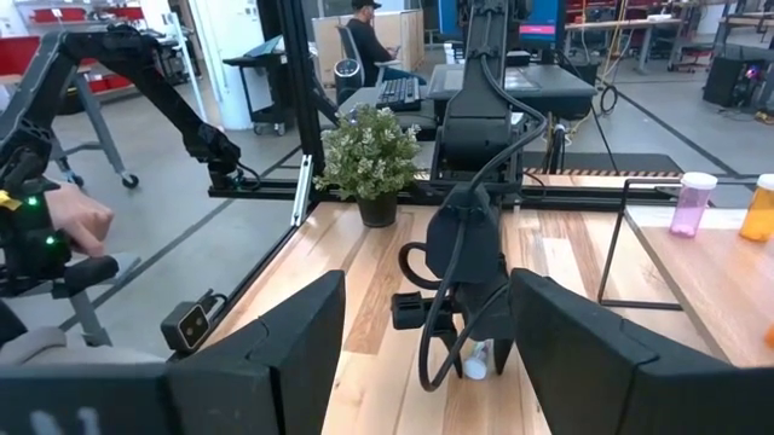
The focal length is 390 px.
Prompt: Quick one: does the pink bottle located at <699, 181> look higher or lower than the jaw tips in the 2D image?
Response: higher

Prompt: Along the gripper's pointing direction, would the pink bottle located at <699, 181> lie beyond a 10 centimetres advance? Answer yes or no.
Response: yes

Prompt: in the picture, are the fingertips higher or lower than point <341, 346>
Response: higher

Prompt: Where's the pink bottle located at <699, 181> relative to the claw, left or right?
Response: right

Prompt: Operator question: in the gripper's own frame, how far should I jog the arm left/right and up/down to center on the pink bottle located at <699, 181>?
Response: 28.2 centimetres to the right; 4.1 centimetres down

